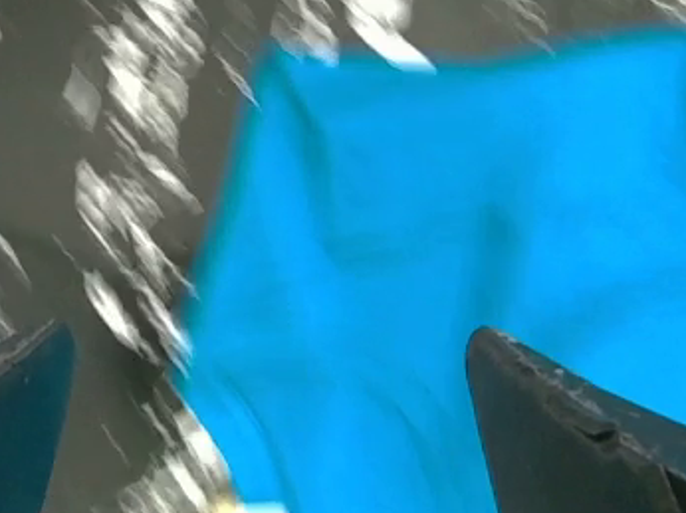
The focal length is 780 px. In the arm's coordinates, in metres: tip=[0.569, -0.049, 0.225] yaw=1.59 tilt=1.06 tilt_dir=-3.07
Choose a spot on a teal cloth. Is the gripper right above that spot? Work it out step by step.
Teal cloth: pixel (669, 206)
Going straight down, the gripper lands at: (315, 376)
Gap right in the picture ≈ 0.159 m
Gap up in the picture ≈ 0.076 m
Picture right, in the arm's axes = (cos(yaw), sin(yaw)) = (cos(1.59), sin(1.59)) = (-0.019, 1.000)
Picture up, in the arm's axes = (-sin(yaw), cos(yaw)) = (-1.000, -0.019)
Move = gap right × picture right + gap up × picture up = 0.159 × (-0.019, 1.000) + 0.076 × (-1.000, -0.019) = (-0.079, 0.158) m
Target = tip + move = (0.569, -0.049) + (-0.079, 0.158) = (0.490, 0.109) m
Length of the move = √((-0.079)² + 0.158²) = 0.177 m
Lined up (within 0.02 m)? 0.177 ≥ 0.02, so no
